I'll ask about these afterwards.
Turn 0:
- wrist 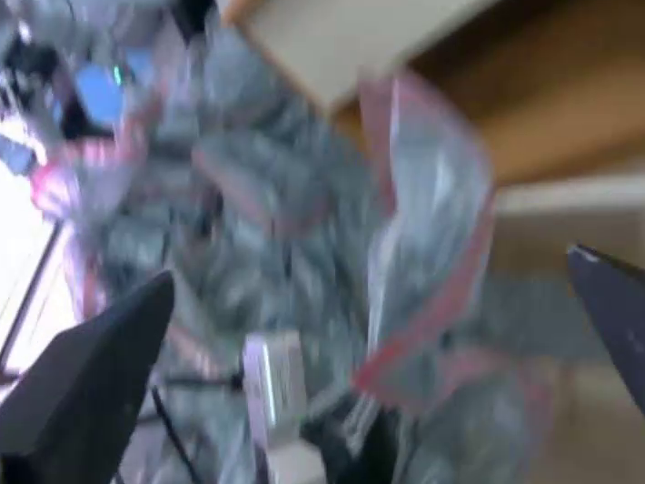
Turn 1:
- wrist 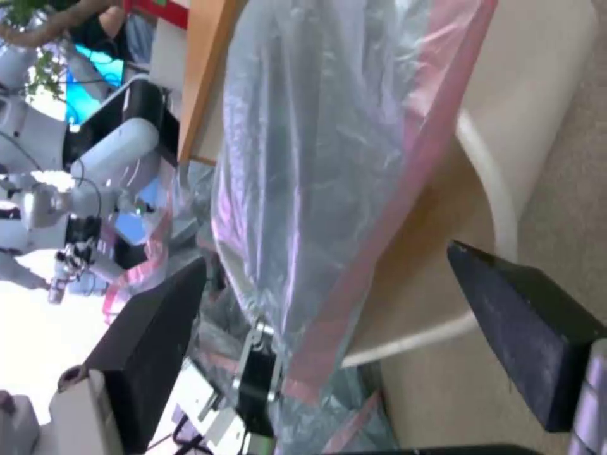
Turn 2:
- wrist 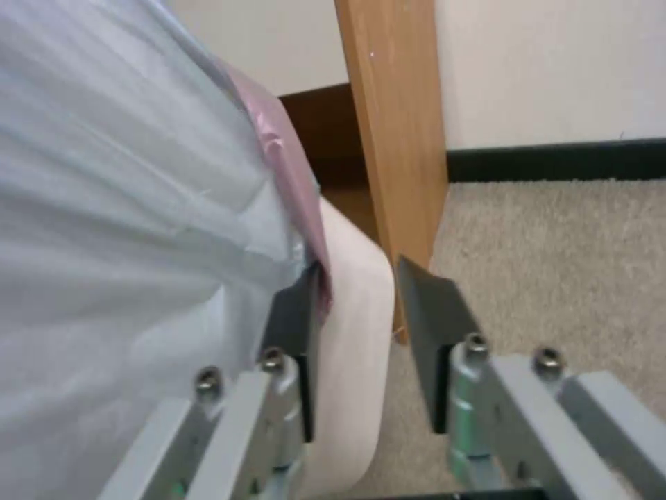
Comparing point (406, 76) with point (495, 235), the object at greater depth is point (495, 235).
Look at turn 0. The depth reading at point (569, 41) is 58.2 centimetres.
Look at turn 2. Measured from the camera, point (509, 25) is 55.4 centimetres away.
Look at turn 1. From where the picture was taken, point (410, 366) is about 61.4 centimetres away.
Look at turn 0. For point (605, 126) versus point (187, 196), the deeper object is point (187, 196).
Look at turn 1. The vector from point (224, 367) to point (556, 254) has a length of 74.6 centimetres.
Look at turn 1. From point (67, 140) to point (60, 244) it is 52.1 centimetres.
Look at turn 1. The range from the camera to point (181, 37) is 104.9 centimetres.
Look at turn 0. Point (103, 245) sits 100.2 centimetres from the camera.
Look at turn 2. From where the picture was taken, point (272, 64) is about 37.2 centimetres away.
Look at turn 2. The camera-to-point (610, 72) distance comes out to 53.4 centimetres.
